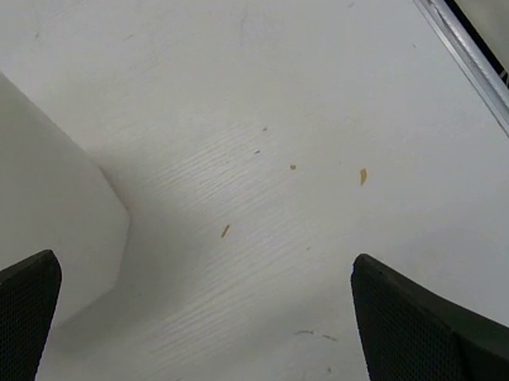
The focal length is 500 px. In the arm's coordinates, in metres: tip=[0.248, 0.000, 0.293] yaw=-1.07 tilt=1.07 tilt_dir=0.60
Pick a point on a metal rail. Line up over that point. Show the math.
Metal rail: at (503, 115)
Spot straight below the gripper: (272, 287)
Gap right in the picture ≈ 0.202 m
Gap up in the picture ≈ 0.150 m
Picture right, in the arm's axes = (cos(yaw), sin(yaw)) = (cos(-1.07), sin(-1.07)) = (0.480, -0.877)
Picture up, in the arm's axes = (-sin(yaw), cos(yaw)) = (0.877, 0.480)
Move = gap right × picture right + gap up × picture up = 0.202 × (0.480, -0.877) + 0.150 × (0.877, 0.480) = (0.229, -0.105) m
Goal = tip + move = (0.248, 0.000) + (0.229, -0.105) = (0.477, -0.105) m
Distance to move = √(0.229² + (-0.105)²) = 0.252 m
Lined up before moving (within 0.02 m)? 0.252 ≥ 0.02, so no
